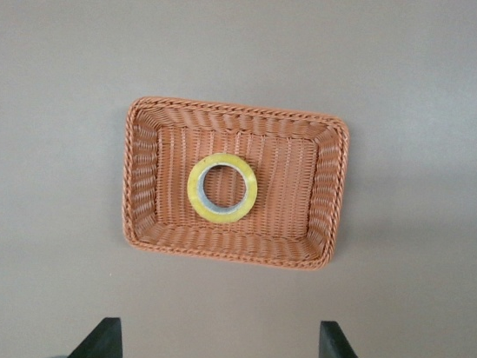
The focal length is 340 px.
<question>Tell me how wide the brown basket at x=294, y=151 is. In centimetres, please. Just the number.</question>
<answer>24.2</answer>
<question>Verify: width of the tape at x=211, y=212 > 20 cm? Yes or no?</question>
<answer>No.</answer>
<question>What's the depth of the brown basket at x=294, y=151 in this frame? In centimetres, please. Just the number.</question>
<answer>56.8</answer>
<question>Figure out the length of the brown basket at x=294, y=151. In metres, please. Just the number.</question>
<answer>0.342</answer>
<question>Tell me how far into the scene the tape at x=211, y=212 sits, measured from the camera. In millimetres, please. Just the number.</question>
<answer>552</answer>
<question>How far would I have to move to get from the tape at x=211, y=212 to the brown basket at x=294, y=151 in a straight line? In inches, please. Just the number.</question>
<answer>6.8</answer>
